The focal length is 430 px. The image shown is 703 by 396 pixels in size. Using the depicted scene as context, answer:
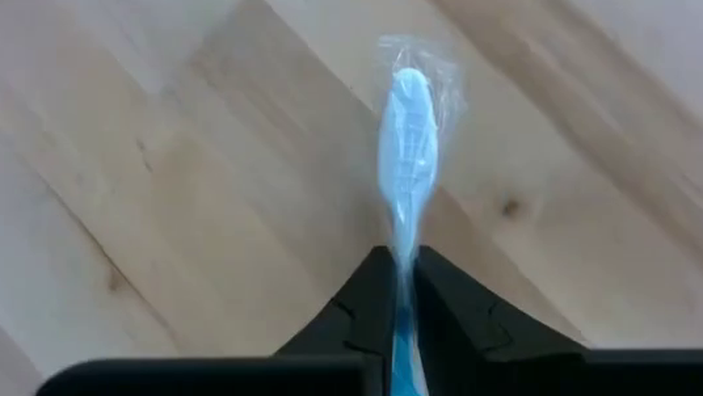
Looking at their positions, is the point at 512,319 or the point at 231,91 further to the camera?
the point at 231,91

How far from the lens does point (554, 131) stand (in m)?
0.106

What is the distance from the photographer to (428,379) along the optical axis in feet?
0.288

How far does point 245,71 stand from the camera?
120 mm

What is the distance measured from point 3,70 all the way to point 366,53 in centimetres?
11.3

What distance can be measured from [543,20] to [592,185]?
0.044 metres

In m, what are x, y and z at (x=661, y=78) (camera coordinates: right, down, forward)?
(0.076, -0.030, 0.101)

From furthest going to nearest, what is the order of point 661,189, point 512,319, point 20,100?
point 20,100 → point 661,189 → point 512,319

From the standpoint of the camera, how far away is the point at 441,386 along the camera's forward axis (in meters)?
0.079

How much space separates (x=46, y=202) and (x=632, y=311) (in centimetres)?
17.2

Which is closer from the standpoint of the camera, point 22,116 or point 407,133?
point 407,133

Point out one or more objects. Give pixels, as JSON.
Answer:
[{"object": "clear wrapper", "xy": [408, 147]}]

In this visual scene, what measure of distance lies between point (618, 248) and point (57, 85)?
0.166 m

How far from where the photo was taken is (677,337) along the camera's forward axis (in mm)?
105

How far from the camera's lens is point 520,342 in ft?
0.195

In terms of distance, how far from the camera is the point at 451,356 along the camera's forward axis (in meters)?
0.071

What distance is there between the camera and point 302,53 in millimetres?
117

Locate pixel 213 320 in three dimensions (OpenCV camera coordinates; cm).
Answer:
(-4.1, 3.6, 12.8)
